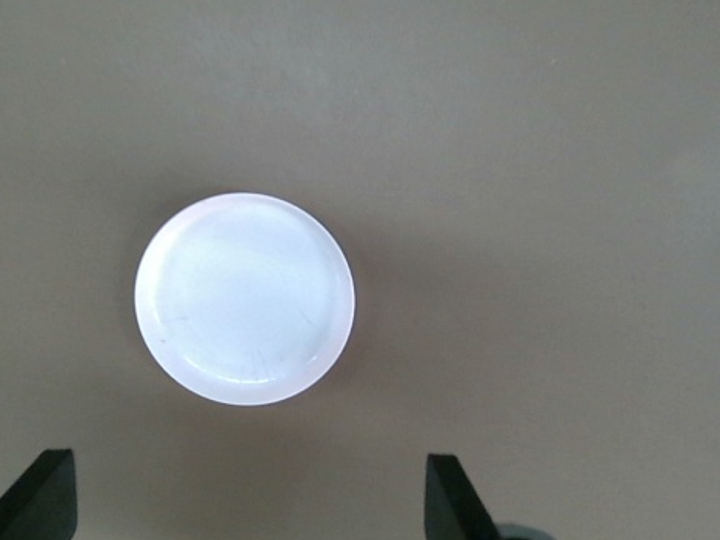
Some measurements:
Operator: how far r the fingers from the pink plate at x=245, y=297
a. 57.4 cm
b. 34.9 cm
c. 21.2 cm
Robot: b
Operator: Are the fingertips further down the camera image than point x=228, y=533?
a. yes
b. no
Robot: b
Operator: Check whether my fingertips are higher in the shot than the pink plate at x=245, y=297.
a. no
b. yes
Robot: a
